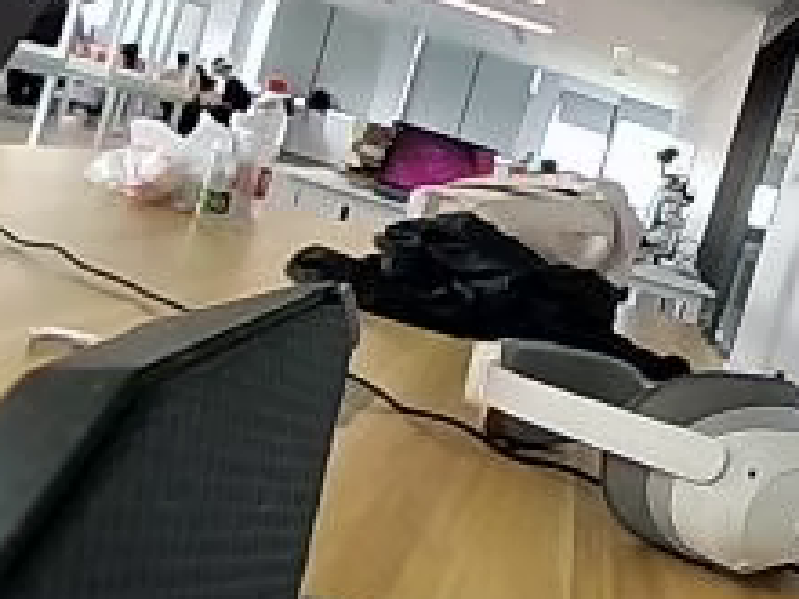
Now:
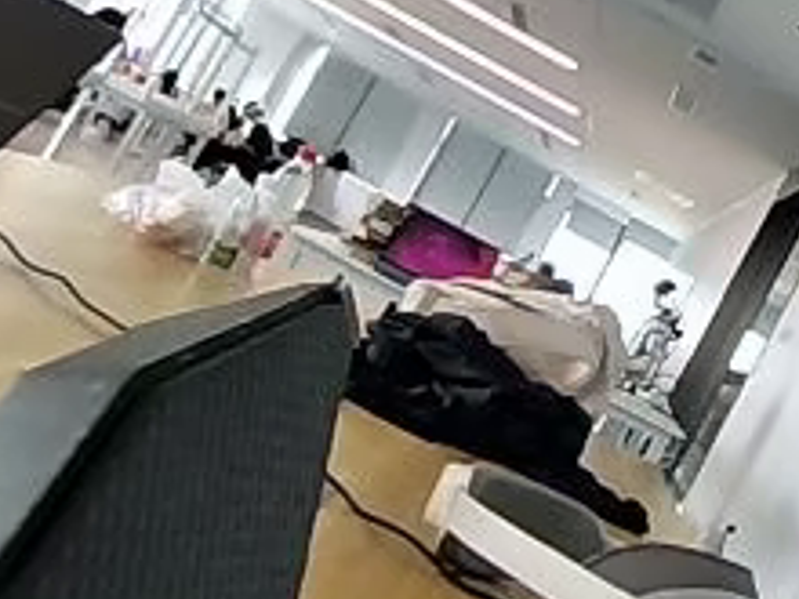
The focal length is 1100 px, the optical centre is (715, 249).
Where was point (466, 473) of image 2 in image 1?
[496, 349]
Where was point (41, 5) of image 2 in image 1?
out of view
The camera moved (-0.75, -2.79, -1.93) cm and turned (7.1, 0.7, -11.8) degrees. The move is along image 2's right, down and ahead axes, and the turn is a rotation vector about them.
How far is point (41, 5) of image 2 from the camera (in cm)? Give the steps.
Match in image 1: out of view, so can't triangulate
Estimated depth ≈ 91.6 cm
